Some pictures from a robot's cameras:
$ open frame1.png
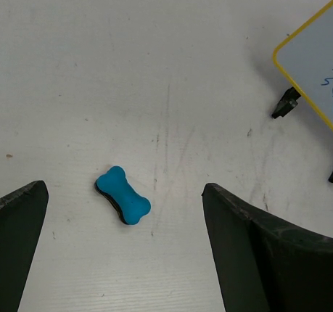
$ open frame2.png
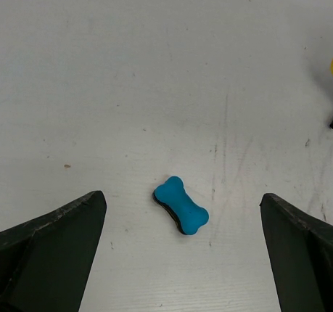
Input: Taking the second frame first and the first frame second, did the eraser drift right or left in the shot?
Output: left
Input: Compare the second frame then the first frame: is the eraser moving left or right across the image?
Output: left
